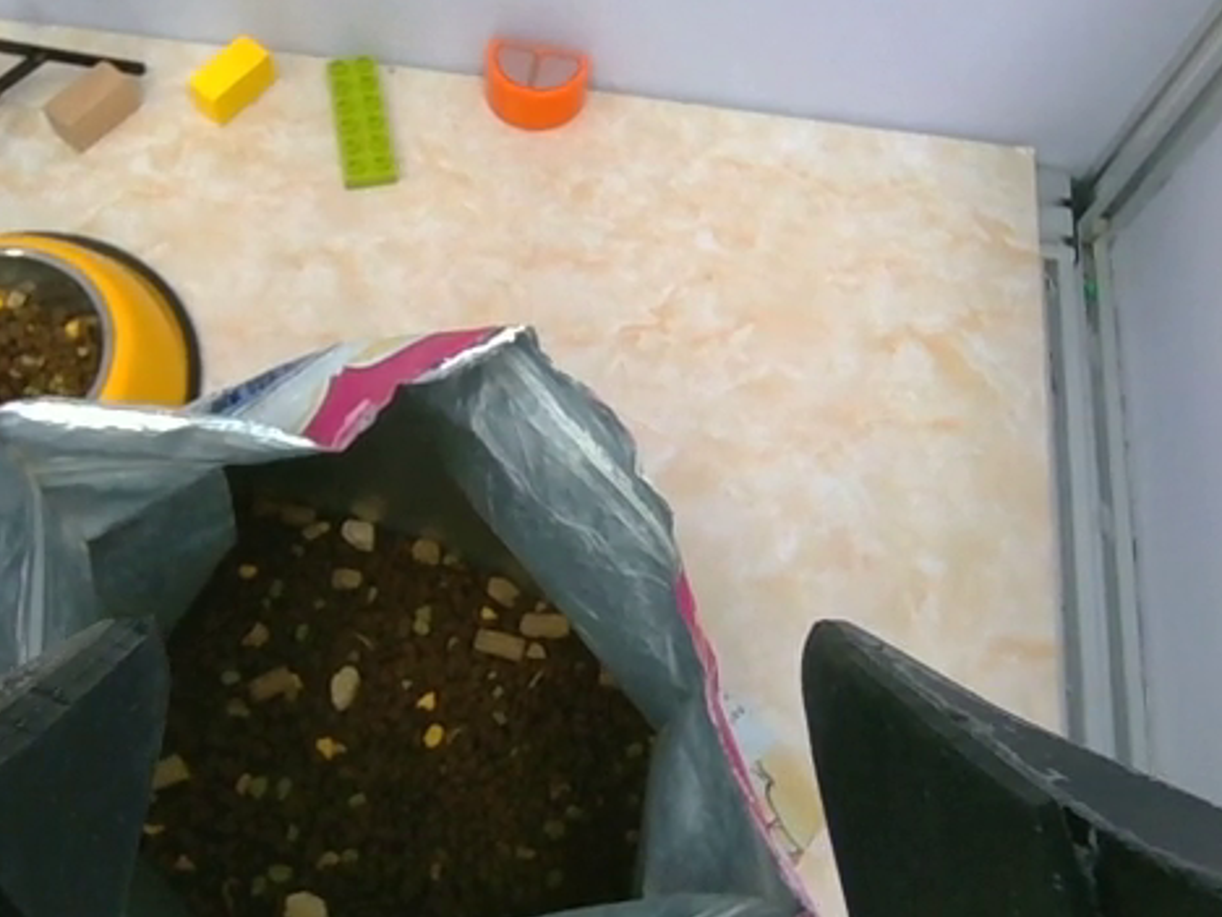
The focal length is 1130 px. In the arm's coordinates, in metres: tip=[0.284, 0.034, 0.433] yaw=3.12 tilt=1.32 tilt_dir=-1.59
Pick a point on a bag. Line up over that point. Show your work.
Bag: pixel (492, 458)
Where the gripper would land: (474, 897)
Offset right in the picture ≈ 0.004 m
Offset up in the picture ≈ 0.099 m
Picture right, in the arm's axes = (cos(yaw), sin(yaw)) = (cos(3.12), sin(3.12)) = (-1.000, 0.022)
Picture up, in the arm's axes = (-sin(yaw), cos(yaw)) = (-0.022, -1.000)
Move = offset right × picture right + offset up × picture up = 0.004 × (-1.000, 0.022) + 0.099 × (-0.022, -1.000) = (-0.006, -0.099) m
Target = tip + move = (0.284, 0.034) + (-0.006, -0.099) = (0.278, -0.065) m
Length of the move = √((-0.006)² + (-0.099)²) = 0.099 m
Lined up before the move (within 0.02 m)? 0.099 ≥ 0.02, so no
